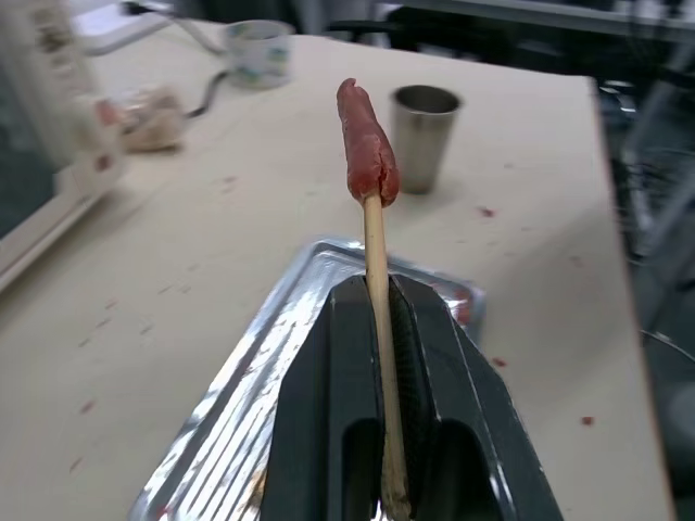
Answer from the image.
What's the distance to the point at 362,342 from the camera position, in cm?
Around 6.9 cm
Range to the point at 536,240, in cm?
Around 35.8 cm
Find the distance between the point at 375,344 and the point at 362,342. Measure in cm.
Around 0.2 cm
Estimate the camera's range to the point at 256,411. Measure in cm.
Around 23.9 cm
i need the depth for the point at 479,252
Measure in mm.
Around 343 mm
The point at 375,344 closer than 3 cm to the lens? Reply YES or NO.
NO
